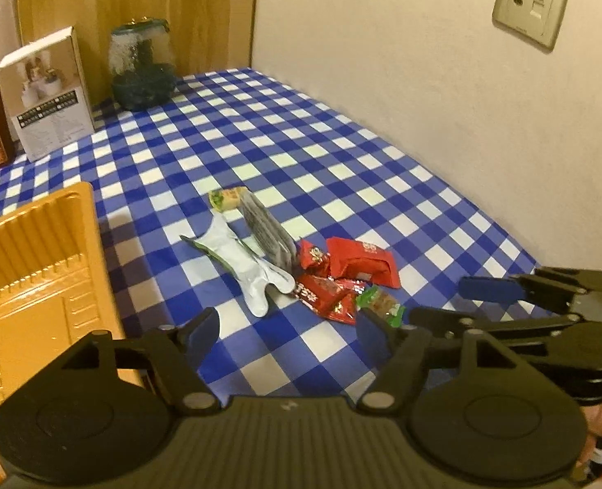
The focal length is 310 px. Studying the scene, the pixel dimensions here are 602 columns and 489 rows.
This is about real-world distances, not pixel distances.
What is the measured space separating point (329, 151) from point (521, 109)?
10.84 inches

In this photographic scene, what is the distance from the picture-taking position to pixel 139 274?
9.94 inches

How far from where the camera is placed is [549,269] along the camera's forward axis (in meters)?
0.174

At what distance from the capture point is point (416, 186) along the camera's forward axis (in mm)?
394

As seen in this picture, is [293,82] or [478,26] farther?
[293,82]

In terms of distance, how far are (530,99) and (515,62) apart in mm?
48

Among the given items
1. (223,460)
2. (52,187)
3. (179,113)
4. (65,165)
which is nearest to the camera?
(223,460)

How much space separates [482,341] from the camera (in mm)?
81

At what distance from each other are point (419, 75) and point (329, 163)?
19.0 centimetres

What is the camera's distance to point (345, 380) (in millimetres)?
214

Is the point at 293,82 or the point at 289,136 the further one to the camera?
the point at 293,82

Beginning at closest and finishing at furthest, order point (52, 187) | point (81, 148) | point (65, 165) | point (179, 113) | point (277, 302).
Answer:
point (277, 302)
point (52, 187)
point (65, 165)
point (81, 148)
point (179, 113)

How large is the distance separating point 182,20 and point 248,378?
0.654m

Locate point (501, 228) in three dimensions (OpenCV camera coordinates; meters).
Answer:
(0.278, -0.020, 0.358)

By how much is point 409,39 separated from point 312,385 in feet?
1.457

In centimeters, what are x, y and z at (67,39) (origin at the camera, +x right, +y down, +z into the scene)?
(-33.6, -29.7, 26.5)

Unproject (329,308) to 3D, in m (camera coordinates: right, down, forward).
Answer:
(0.023, 0.050, 0.238)

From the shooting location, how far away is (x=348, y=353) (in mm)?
230

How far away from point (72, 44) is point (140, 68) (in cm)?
13.9

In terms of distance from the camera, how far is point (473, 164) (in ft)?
1.195

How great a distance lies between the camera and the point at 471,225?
35.5 centimetres

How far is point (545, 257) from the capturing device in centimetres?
31.8

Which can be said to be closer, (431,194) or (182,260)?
(182,260)
